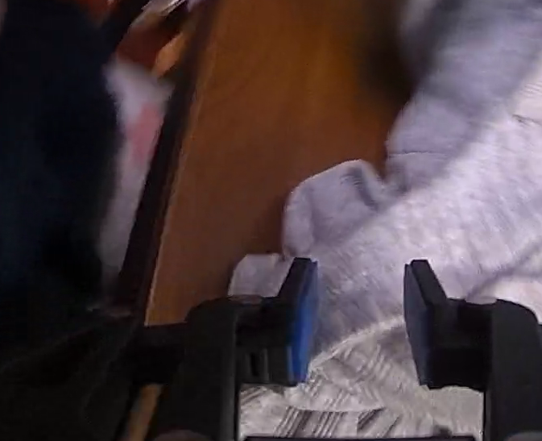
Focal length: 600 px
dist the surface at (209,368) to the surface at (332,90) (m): 0.270
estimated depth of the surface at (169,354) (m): 0.091
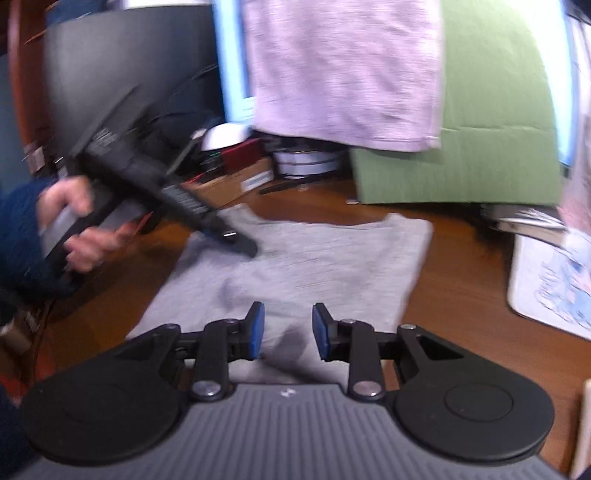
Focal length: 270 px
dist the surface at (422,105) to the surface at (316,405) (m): 0.297
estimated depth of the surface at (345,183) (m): 0.453
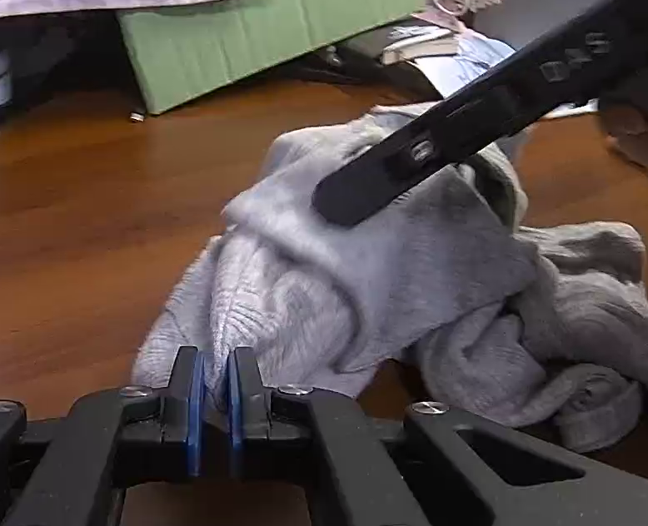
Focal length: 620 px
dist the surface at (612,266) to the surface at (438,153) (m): 0.197
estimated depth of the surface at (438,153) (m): 0.159
